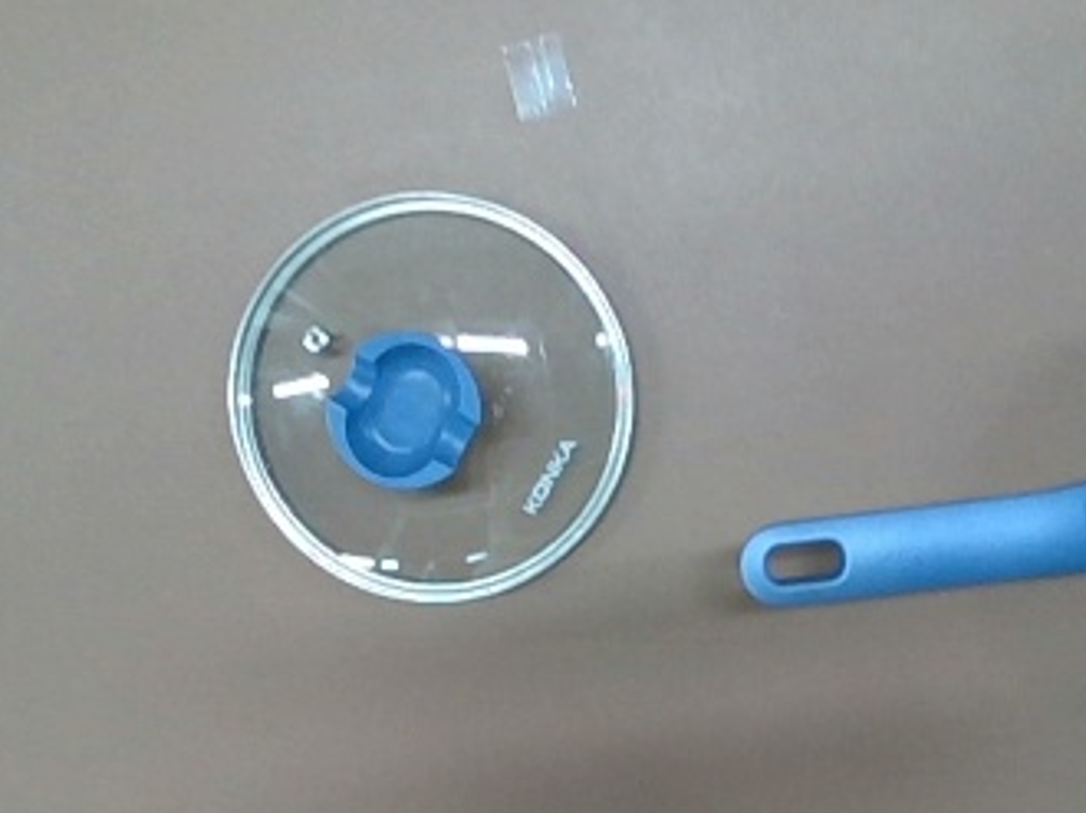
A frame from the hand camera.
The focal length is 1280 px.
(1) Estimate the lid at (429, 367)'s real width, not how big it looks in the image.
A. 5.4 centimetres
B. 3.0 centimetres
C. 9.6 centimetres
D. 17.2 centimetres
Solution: D.
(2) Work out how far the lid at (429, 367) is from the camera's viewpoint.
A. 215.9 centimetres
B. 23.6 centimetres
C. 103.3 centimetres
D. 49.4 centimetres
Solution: D.
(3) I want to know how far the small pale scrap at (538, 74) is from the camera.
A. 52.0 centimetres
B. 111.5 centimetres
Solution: A.
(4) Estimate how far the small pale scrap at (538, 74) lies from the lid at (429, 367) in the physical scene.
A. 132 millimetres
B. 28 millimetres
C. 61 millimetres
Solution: A.
